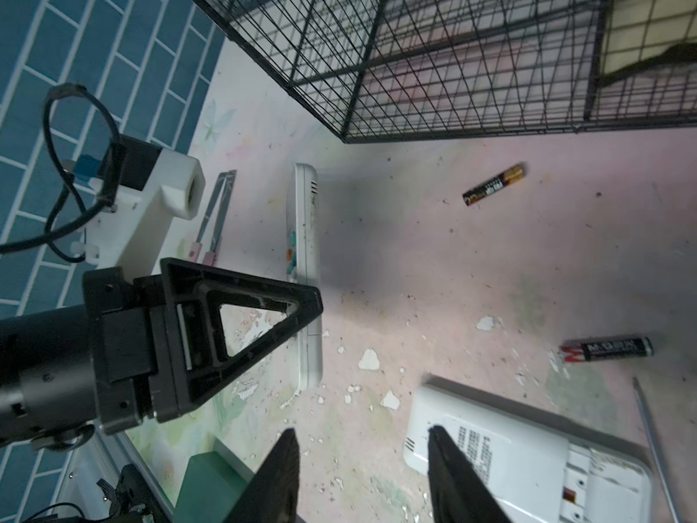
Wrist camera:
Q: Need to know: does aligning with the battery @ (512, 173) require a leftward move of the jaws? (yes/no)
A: No.
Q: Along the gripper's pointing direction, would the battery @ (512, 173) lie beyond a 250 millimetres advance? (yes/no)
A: No.
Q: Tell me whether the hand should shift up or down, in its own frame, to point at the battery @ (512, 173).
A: Up.
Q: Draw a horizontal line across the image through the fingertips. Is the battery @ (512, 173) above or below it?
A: Above.
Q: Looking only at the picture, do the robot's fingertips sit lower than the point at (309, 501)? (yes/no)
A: No.
